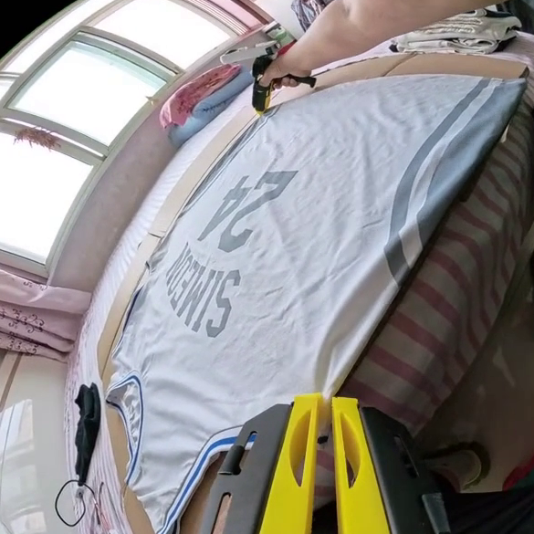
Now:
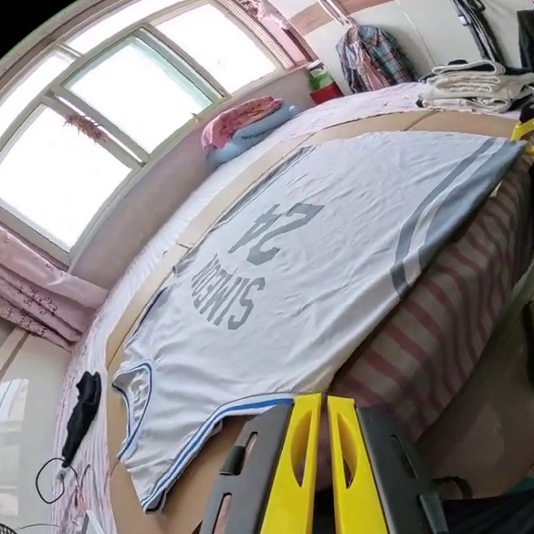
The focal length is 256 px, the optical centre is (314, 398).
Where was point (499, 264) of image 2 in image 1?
[512, 222]
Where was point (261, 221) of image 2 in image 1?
[230, 198]
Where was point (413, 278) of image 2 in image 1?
[414, 256]
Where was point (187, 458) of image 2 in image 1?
[191, 487]
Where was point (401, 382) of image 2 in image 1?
[413, 378]
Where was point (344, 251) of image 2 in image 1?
[327, 226]
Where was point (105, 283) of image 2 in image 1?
[87, 286]
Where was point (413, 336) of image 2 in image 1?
[424, 322]
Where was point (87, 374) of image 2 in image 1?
[83, 388]
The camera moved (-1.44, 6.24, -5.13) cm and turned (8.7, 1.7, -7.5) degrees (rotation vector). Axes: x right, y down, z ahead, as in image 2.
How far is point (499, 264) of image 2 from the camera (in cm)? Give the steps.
In image 1: (512, 222)
Lens distortion: too large to triangulate
Depth by eye ≈ 37.4 cm
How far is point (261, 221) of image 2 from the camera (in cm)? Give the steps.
In image 1: (230, 198)
Lens distortion: too large to triangulate
Depth by eye ≈ 58.2 cm
